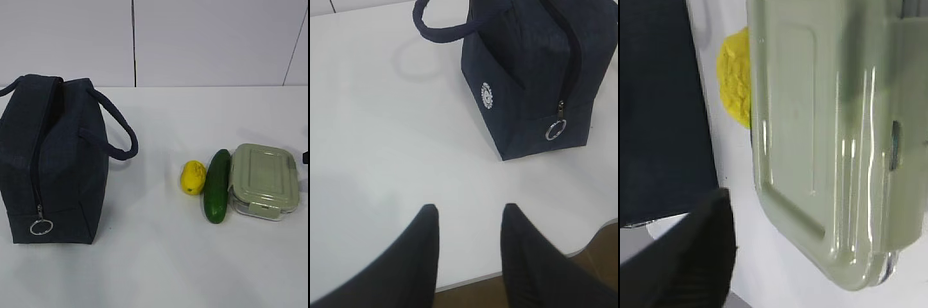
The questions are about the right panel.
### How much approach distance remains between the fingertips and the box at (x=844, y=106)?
Close to 0.040 metres.

